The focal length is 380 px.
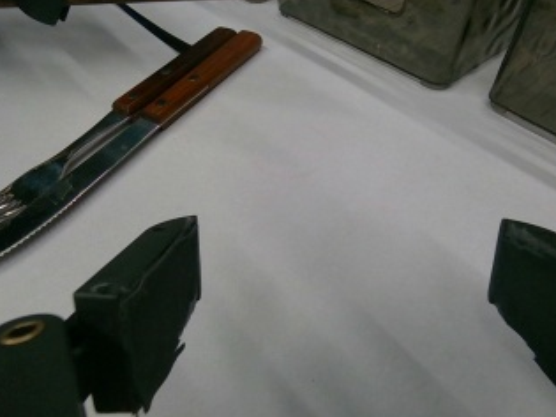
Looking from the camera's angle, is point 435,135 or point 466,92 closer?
point 435,135

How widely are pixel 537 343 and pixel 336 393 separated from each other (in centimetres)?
6.2

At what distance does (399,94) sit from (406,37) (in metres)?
0.032

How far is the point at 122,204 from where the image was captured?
0.174 m

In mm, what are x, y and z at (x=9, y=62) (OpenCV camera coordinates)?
(-173, -94, 260)

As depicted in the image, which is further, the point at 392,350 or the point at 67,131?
the point at 67,131

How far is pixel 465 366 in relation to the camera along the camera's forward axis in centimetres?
11.8

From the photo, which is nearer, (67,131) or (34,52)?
(67,131)

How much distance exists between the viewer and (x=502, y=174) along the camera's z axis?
0.557ft

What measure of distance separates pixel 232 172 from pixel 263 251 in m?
0.048

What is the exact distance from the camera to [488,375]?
0.116 m

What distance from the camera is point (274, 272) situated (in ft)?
0.478

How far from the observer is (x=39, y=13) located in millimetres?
216

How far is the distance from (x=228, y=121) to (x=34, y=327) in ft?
0.522

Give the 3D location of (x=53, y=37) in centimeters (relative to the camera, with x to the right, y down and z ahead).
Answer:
(-15.7, -12.0, 28.1)

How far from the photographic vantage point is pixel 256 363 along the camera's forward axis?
12.5cm

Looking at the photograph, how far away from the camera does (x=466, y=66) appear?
21.5 centimetres

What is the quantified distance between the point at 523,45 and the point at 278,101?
0.125 m

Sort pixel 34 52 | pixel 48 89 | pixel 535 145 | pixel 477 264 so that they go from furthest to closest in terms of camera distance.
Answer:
pixel 34 52
pixel 48 89
pixel 535 145
pixel 477 264

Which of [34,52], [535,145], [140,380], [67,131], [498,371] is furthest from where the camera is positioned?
[34,52]

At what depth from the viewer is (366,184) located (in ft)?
0.562

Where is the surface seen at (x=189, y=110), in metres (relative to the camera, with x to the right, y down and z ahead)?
(-0.048, -0.054, 0.215)

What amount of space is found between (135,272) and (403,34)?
0.204m
